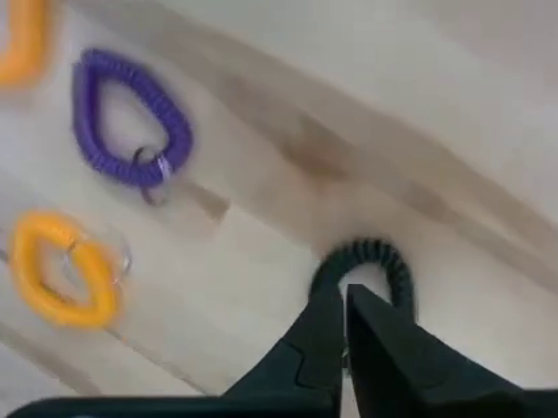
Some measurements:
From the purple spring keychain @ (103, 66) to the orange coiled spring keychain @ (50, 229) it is 7.7 cm.
